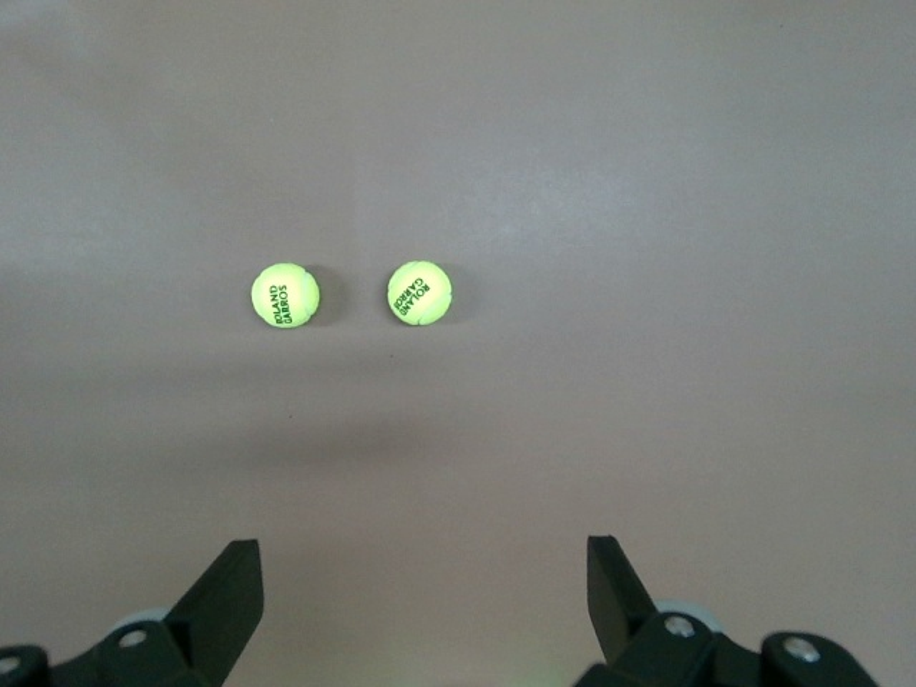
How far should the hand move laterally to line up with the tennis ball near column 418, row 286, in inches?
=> Should be 1.1 in to the left.
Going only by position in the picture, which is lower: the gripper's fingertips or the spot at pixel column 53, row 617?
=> The spot at pixel column 53, row 617 is lower in the picture.
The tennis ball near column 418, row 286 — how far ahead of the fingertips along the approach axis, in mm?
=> About 413 mm along the axis.
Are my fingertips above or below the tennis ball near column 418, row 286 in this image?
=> In the image, the fingertips are below the tennis ball near column 418, row 286.
